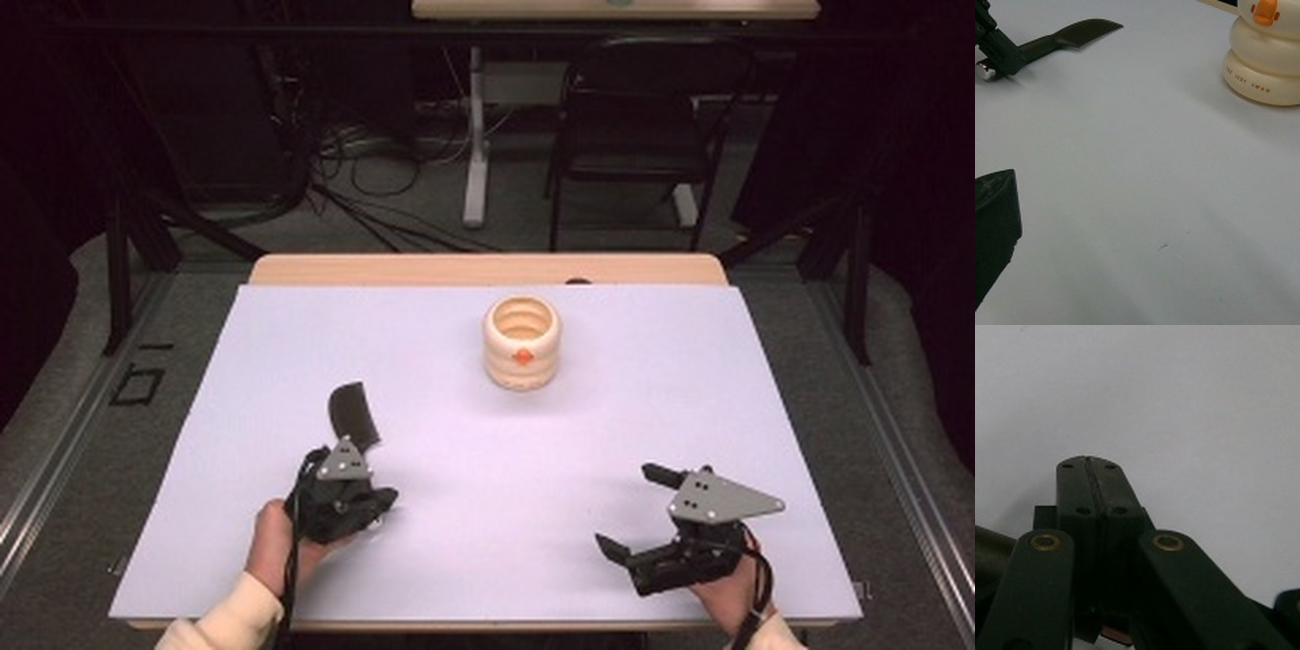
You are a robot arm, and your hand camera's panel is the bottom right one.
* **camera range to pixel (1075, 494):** 86 mm.
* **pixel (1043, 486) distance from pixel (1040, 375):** 46 mm.
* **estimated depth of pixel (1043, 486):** 118 mm.
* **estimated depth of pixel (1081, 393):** 136 mm.
